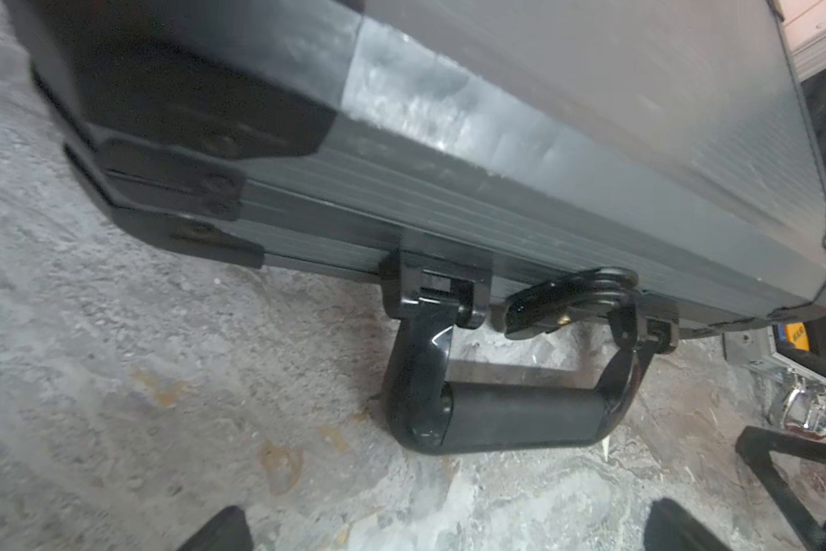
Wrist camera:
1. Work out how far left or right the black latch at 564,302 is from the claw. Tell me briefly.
Probably 0.043 meters to the right.
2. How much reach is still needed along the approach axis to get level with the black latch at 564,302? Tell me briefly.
0.073 meters or so.
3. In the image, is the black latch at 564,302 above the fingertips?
Yes.
